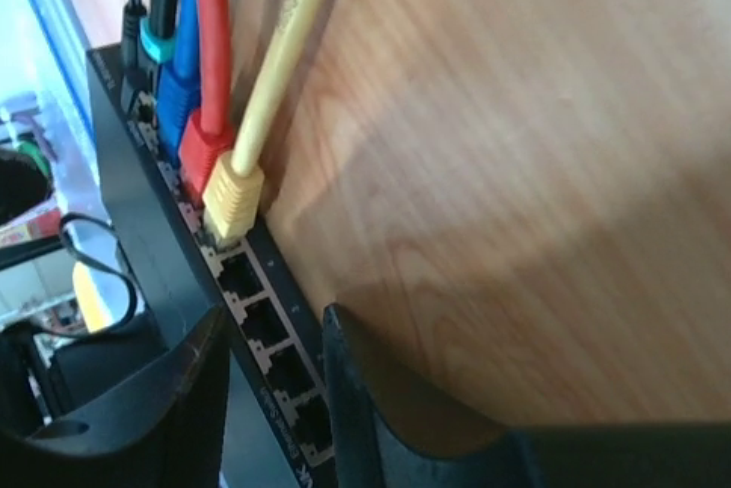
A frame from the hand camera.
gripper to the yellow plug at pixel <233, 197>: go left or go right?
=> Left.
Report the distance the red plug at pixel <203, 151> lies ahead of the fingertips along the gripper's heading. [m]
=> 0.025 metres.
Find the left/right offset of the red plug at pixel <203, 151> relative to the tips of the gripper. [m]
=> Left: 0.018 metres.
